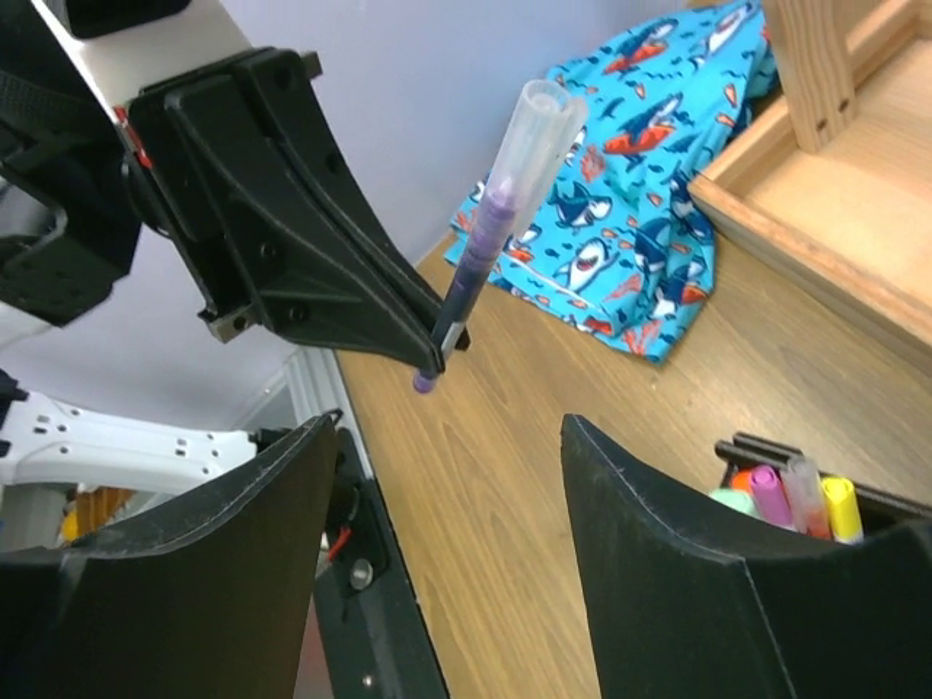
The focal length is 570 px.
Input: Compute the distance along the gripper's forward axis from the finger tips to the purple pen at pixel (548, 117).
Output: 3.1 cm.
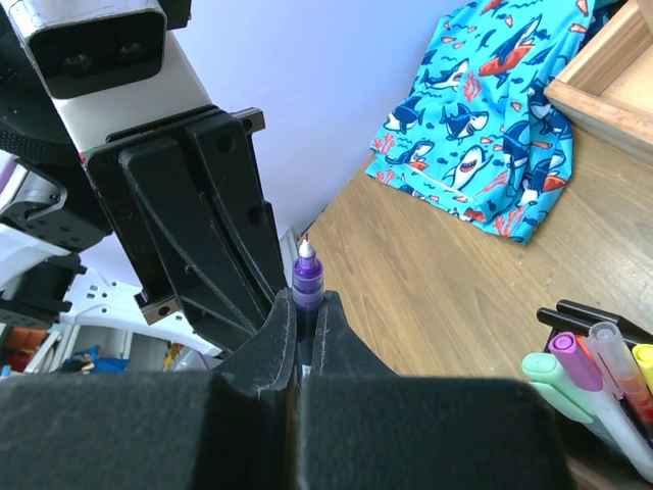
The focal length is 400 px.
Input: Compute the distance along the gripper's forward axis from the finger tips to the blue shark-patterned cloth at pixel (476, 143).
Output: 35.5 cm.
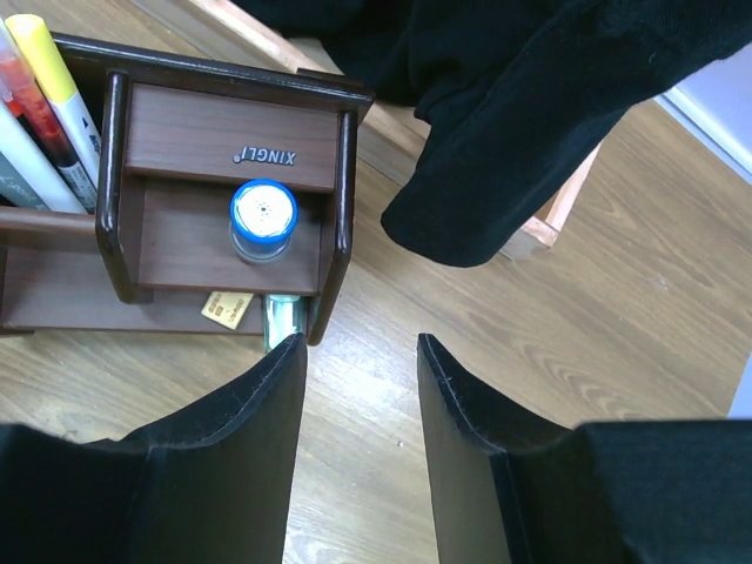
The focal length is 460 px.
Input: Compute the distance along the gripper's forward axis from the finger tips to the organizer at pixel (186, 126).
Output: 10.7 cm.
